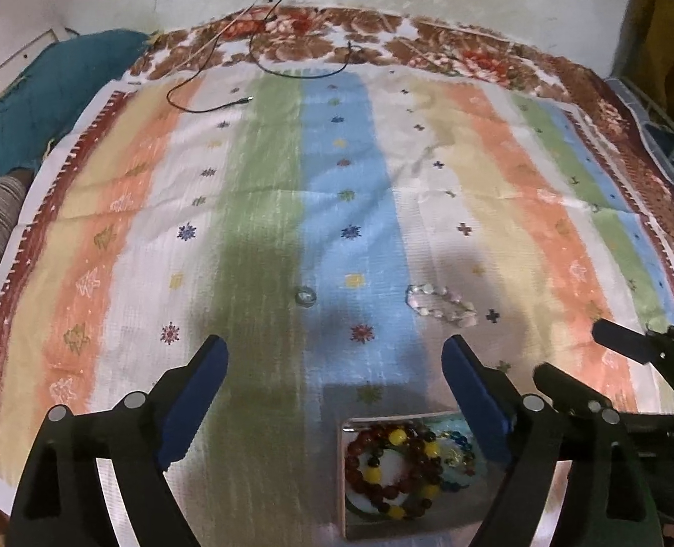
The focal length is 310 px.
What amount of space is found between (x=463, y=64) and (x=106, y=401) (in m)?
0.97

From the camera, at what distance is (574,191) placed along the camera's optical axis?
17.02 inches

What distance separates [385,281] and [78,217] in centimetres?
43.8

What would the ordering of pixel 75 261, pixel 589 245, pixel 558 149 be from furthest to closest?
pixel 558 149, pixel 589 245, pixel 75 261

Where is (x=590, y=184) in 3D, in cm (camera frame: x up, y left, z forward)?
(17.8, -53.1, 45.7)

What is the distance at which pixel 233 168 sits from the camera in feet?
1.26

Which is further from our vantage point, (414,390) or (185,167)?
(185,167)

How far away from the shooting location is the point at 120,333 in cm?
25.5

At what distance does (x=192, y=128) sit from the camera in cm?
42.7

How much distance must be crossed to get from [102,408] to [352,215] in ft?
1.14

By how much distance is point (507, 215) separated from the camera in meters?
0.37

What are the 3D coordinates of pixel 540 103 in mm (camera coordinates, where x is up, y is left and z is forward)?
(450, -554, 598)

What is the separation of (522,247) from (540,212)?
94mm

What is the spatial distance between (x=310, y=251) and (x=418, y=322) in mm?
135

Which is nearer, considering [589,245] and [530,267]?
[530,267]

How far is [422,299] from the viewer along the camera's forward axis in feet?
1.00

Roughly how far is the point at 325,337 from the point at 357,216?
150mm

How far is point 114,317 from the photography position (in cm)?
26.2

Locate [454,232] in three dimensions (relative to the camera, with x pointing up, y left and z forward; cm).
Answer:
(4.8, -14.2, 34.9)

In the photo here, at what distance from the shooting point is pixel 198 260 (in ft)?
1.00

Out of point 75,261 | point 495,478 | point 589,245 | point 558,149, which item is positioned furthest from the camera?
point 558,149

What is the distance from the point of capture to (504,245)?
0.35 m

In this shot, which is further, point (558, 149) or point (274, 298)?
point (558, 149)
